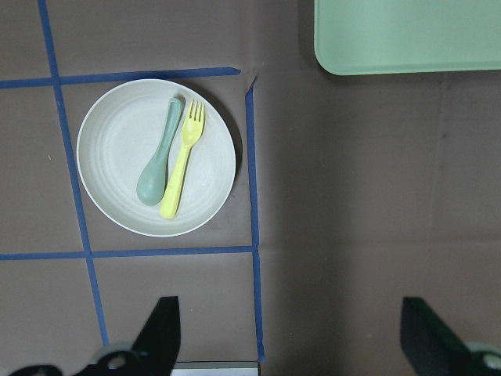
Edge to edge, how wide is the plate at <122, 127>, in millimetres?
205 millimetres.
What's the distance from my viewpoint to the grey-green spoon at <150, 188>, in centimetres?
48.3 centimetres.
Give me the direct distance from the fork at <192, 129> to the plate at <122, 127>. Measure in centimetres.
9.3 centimetres.
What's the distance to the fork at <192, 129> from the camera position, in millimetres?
462 millimetres.
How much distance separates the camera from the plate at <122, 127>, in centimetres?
47.2 centimetres.
